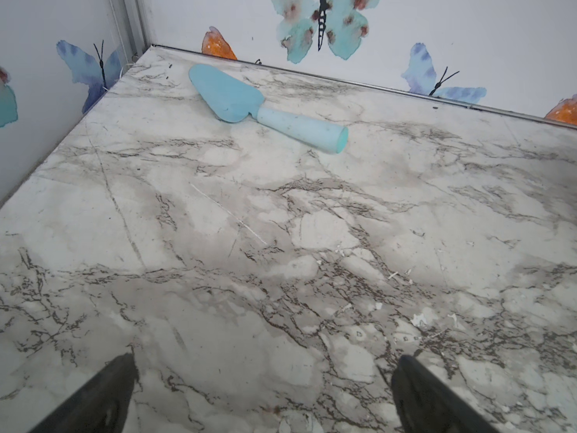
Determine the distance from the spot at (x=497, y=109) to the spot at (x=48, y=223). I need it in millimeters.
583 millimeters

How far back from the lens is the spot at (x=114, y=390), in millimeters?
78 millimeters

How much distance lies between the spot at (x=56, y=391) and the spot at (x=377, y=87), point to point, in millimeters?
477 millimeters

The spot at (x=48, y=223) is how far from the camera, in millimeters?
188 millimeters

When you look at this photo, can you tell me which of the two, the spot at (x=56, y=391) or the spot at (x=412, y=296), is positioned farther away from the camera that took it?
the spot at (x=412, y=296)

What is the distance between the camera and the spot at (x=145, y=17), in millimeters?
363 millimeters

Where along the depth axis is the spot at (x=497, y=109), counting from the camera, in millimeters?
436 millimeters

